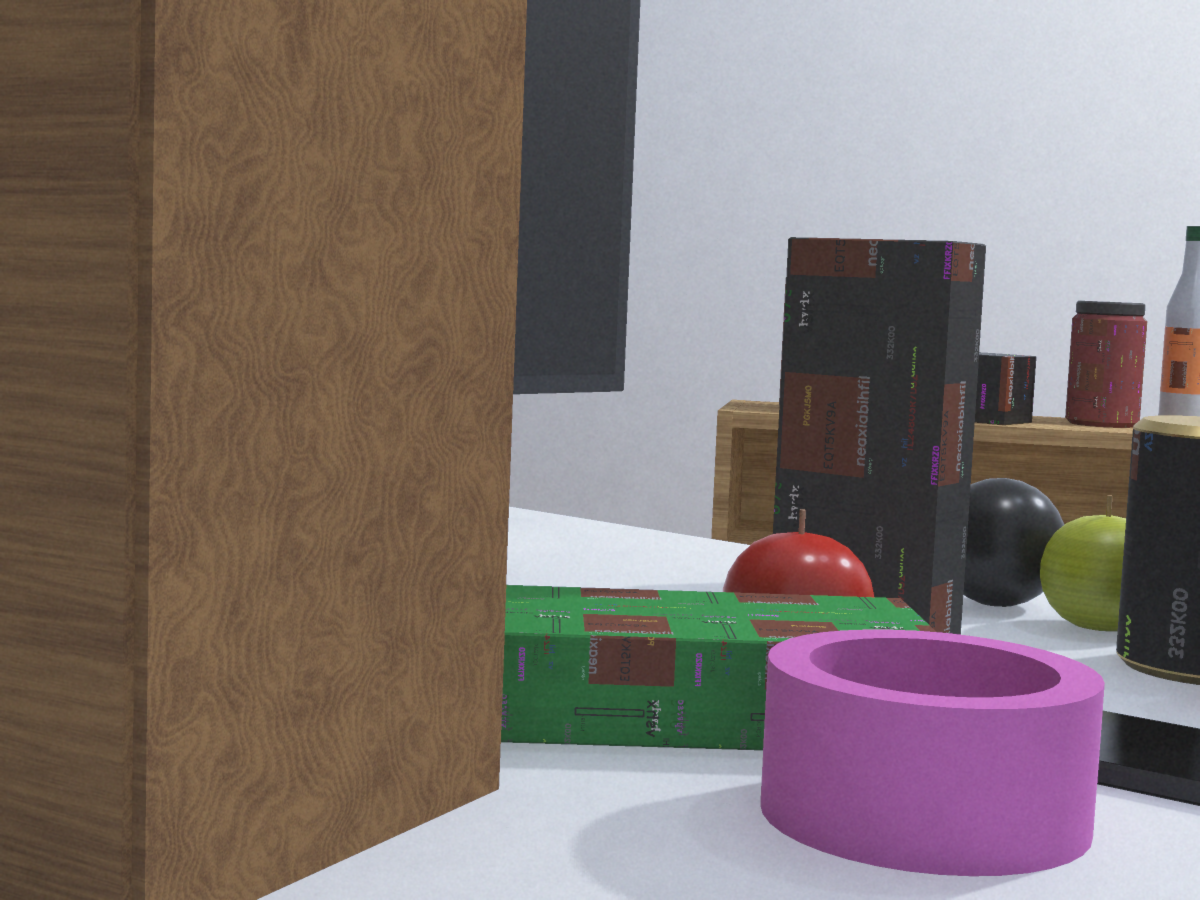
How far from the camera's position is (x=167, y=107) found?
37.2 cm

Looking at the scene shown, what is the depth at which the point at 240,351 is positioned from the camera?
40.0 centimetres

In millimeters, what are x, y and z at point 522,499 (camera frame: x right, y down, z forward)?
(-158, 101, 3343)

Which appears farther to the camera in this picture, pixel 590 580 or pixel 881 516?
pixel 590 580

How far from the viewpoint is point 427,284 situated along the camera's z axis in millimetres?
464

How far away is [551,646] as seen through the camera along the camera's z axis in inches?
22.40

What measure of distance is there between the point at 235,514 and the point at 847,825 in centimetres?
19.6

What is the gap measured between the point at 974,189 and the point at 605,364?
88.61 inches

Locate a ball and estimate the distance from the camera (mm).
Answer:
(1007,541), 822 mm

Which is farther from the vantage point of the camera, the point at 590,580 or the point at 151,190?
the point at 590,580

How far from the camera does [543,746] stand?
57.0cm

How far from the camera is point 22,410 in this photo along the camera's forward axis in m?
0.391

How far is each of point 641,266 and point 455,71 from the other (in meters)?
2.803

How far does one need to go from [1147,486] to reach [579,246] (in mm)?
420

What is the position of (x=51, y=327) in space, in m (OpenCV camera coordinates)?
(-0.128, -0.029, 0.384)

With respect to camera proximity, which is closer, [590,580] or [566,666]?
[566,666]

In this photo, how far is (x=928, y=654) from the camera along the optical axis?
0.544 m

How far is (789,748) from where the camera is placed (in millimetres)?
487
